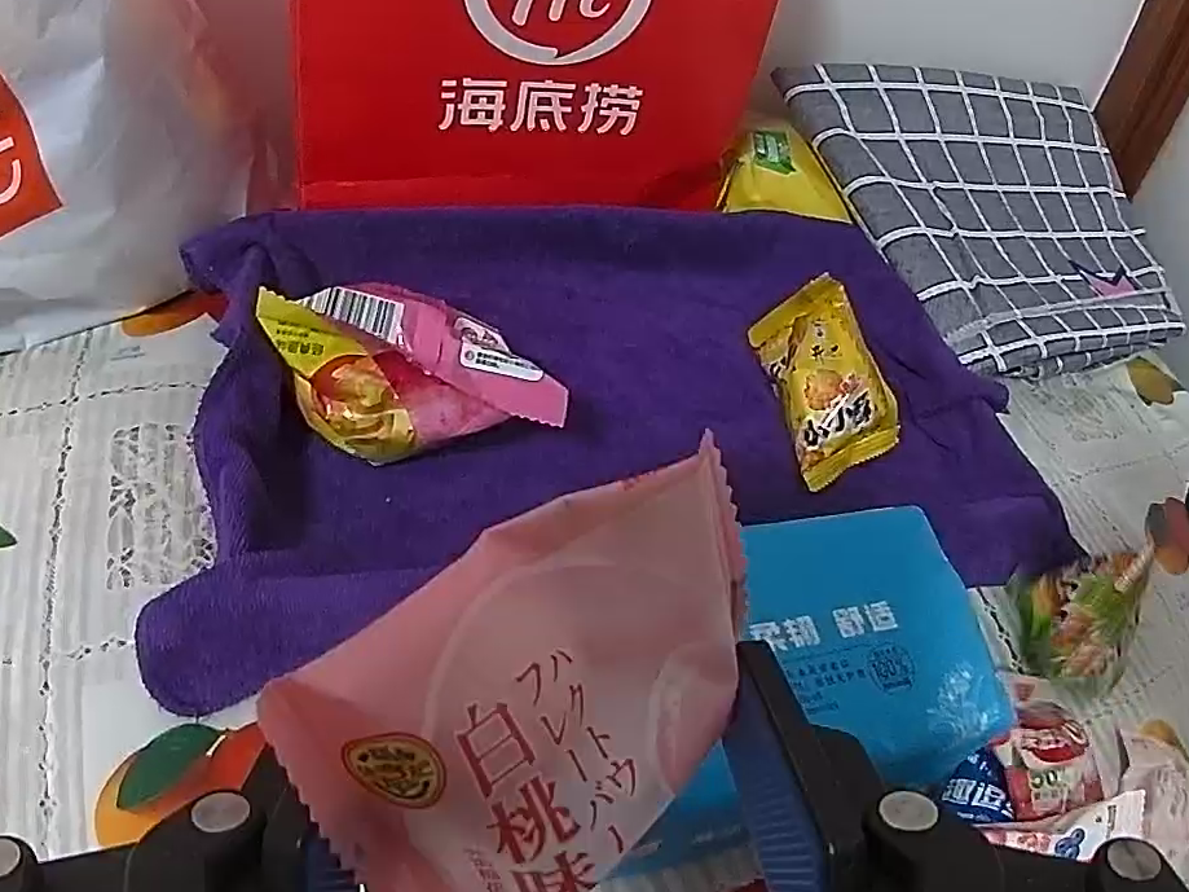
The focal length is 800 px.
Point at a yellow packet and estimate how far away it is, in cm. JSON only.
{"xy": [828, 382], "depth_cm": 32.6}
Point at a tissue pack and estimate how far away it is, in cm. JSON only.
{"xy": [861, 647], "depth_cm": 21.4}
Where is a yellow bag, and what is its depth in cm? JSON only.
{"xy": [776, 168], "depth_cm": 43.3}
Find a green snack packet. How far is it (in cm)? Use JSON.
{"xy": [1087, 628], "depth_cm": 26.5}
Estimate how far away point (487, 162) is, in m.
0.36
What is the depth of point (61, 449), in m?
0.28
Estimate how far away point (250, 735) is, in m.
0.23
